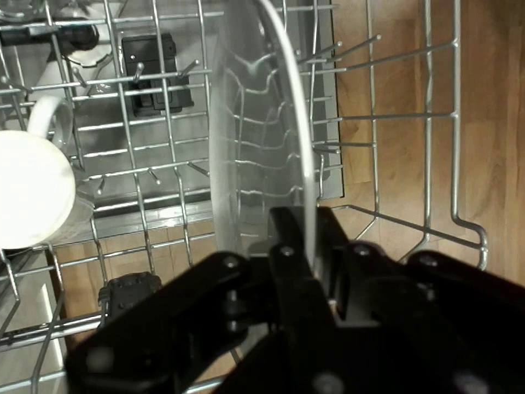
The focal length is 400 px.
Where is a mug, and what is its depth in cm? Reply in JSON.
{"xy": [18, 195], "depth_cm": 27.9}
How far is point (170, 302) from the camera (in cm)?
10.2
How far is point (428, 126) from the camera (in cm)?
33.3
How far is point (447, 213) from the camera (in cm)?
124.4
